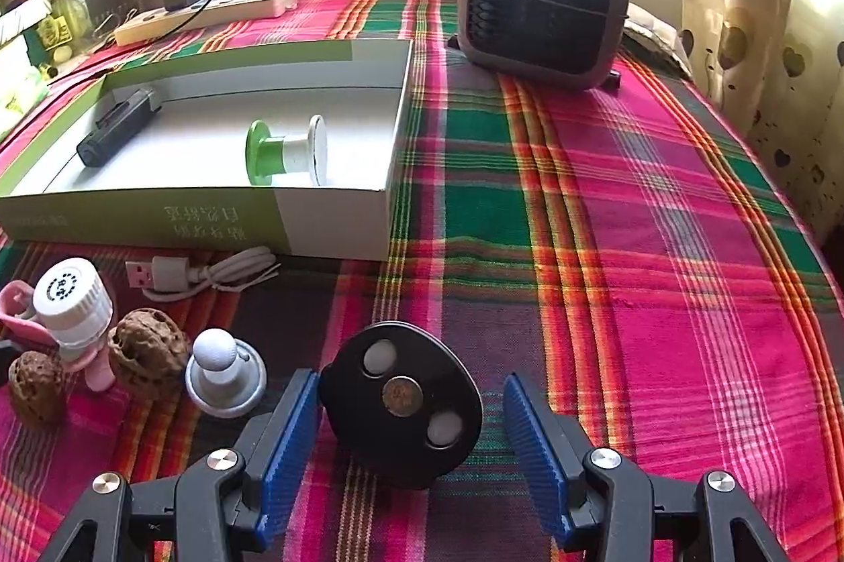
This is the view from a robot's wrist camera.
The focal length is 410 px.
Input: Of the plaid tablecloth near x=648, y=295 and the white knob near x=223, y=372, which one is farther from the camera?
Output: the plaid tablecloth
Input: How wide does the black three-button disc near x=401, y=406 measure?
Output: 4.5 centimeters
